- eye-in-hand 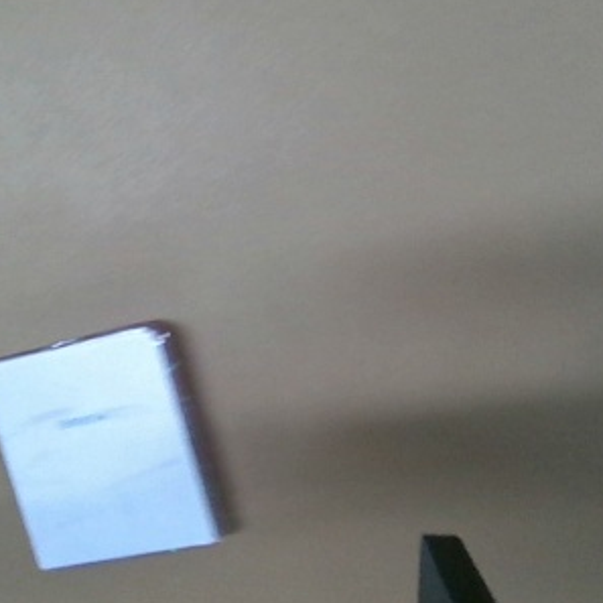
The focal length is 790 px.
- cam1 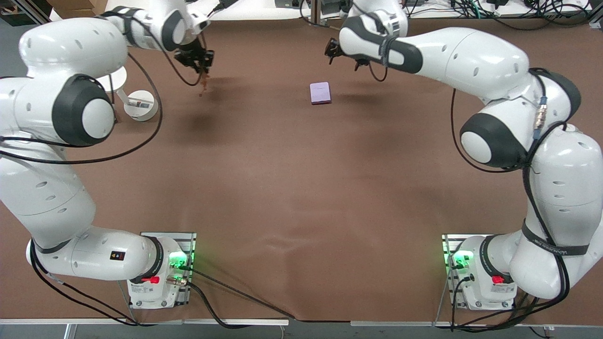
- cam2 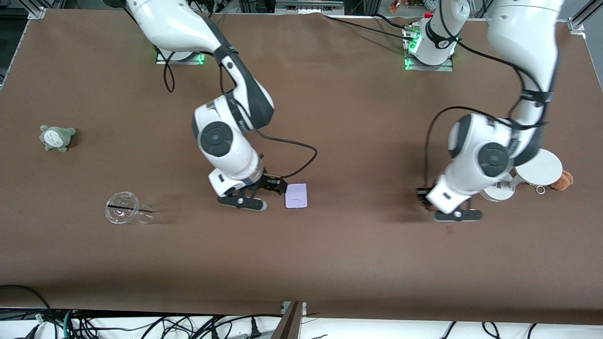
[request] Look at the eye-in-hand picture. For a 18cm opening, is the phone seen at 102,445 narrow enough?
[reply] Yes
